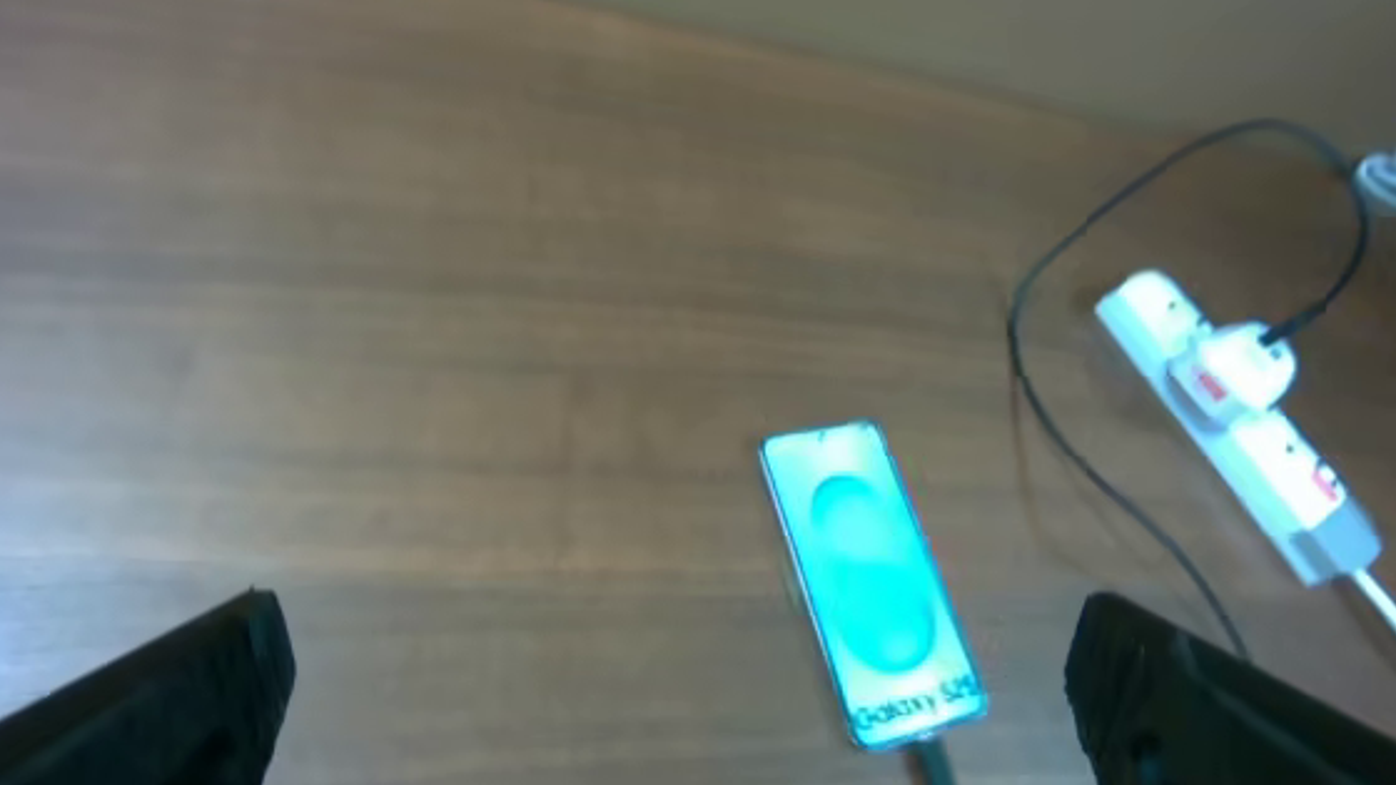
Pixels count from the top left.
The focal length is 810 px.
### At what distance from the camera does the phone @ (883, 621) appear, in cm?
It's 37.1 centimeters away.

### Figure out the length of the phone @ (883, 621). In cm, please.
About 14.6 centimeters.

